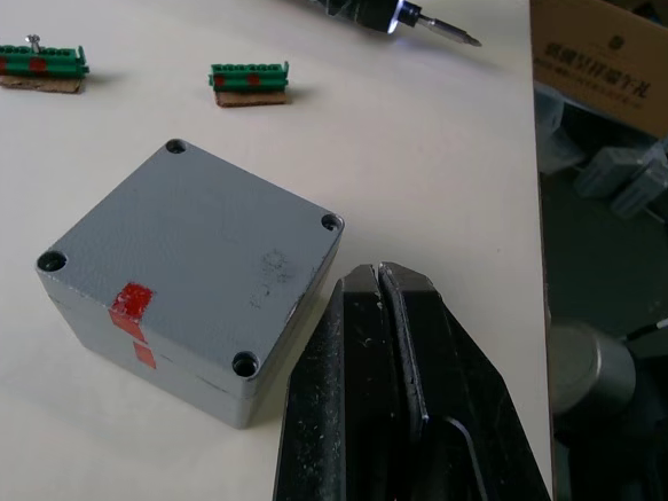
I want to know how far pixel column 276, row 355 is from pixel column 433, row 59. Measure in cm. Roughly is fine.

~29 cm.

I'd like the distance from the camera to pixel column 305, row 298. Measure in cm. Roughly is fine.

~15 cm.

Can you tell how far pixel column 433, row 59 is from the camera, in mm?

~353 mm.

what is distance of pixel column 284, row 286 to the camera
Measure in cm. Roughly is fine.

~14 cm.

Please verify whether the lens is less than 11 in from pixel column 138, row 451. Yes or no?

Yes.

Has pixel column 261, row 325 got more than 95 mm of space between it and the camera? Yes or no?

Yes.

